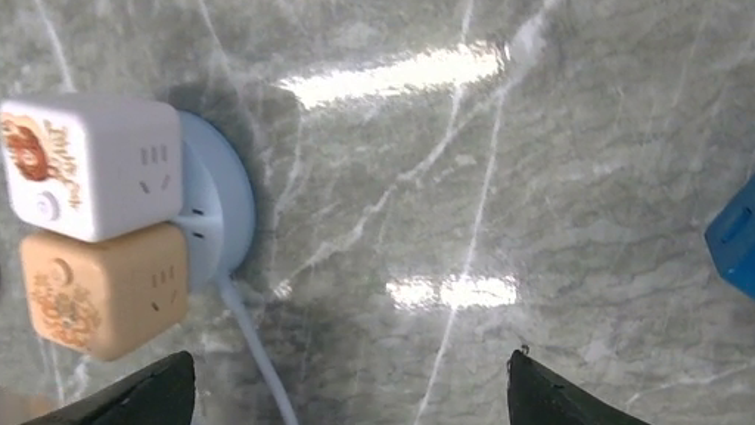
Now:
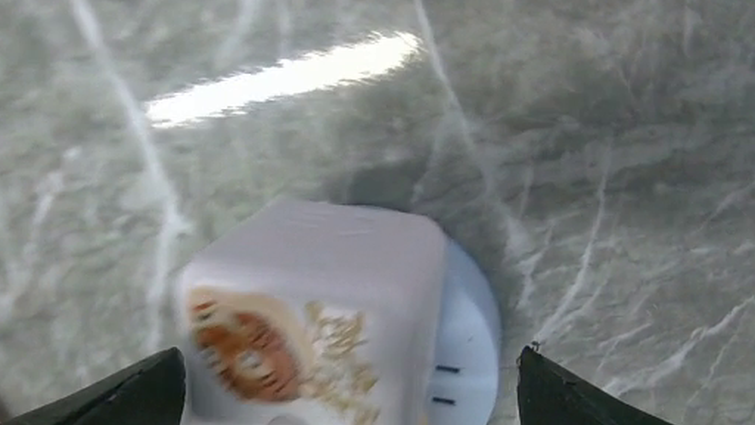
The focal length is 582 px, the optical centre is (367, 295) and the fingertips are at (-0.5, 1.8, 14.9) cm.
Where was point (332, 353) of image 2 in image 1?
[56, 149]
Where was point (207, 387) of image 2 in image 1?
[13, 172]
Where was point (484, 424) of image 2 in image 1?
[230, 258]
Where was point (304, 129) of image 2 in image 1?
[143, 58]
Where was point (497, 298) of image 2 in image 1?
[249, 177]
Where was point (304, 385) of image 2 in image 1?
[48, 170]
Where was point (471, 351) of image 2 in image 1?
[205, 198]
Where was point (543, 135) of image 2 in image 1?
[265, 65]
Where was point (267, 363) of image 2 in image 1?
[33, 157]
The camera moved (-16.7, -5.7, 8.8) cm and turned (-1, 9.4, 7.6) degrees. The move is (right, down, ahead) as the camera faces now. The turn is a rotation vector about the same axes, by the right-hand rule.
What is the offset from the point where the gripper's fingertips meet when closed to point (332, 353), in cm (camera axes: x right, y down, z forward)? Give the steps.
Match in image 1: (56, 149)
Lens distortion: small
Corrected for the turn = (56, 149) rotated by (1, -9.4, -7.6) degrees = (-102, 175)
Parallax in x = -102 - 332 = -434 px
Pixels from centre = -102 - 367 = -469 px
Depth = (focal length * move right - pixels from centre * move ahead) / parallax = (582 * (-16.7) - (-469) * 8.8) / (-434) = (-9719.4 - (-4127.2)) / (-434) = -5592.2 / (-434) = 12.9 cm
Right of the camera = (x - centre x) * depth / focal length = (332 - 367) * 12.9 / 582 = -0.8 cm
Down from the camera = (y - centre y) * depth / focal length = (353 - 295) * 12.9 / 582 = 1.3 cm
From the fingertips = (right, down, depth) - fingertips = (-0.8, 1.3, 12.9) - (-0.5, 1.8, 14.9) = (-0.3, -0.5, -2.0) cm
Is that point where the fingertips would close? no
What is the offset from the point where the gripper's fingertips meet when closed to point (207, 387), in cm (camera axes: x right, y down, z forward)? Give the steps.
Match in image 1: (13, 172)
Lens distortion: small
Corrected for the turn = (13, 172) rotated by (1, -9.4, -7.6) degrees = (-152, 206)
Parallax in x = -152 - 207 = -359 px
Pixels from centre = -152 - 367 = -519 px
Depth = (focal length * move right - pixels from centre * move ahead) / parallax = (582 * (-16.7) - (-519) * 8.8) / (-359) = (-9719.4 - (-4567.2)) / (-359) = -5152.2 / (-359) = 14.4 cm
Right of the camera = (x - centre x) * depth / focal length = (207 - 367) * 14.4 / 582 = -4.0 cm
Down from the camera = (y - centre y) * depth / focal length = (387 - 295) * 14.4 / 582 = 2.3 cm
From the fingertips = (right, down, depth) - fingertips = (-4.0, 2.3, 14.4) - (-0.5, 1.8, 14.9) = (-3.5, 0.5, -0.5) cm
Is that point where the fingertips would close? maybe
